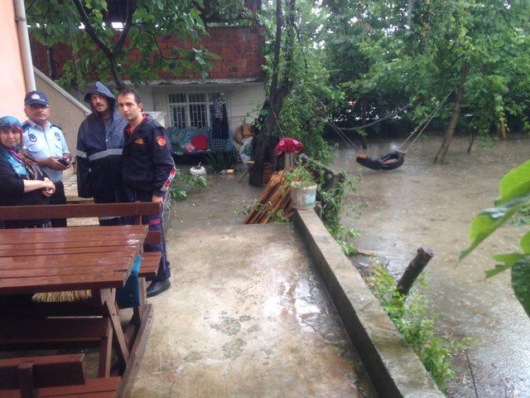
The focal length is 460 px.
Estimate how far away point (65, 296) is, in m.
2.541
